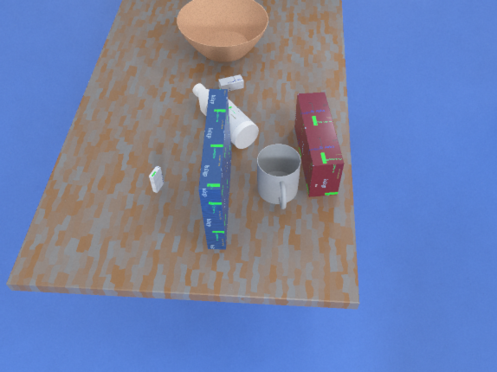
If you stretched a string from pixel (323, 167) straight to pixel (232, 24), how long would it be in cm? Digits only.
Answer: 64
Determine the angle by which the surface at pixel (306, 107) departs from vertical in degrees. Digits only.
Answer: 89
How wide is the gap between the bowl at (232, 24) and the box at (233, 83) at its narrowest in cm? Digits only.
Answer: 6
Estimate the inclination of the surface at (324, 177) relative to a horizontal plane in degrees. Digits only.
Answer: 90
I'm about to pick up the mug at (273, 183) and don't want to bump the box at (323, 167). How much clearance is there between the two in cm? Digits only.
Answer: 2
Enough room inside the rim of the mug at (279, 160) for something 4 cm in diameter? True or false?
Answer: true
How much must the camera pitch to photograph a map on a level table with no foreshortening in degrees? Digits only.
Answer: 39
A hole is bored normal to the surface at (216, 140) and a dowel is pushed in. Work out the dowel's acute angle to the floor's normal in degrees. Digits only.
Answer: 0
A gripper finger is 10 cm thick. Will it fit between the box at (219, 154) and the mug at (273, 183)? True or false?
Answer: false
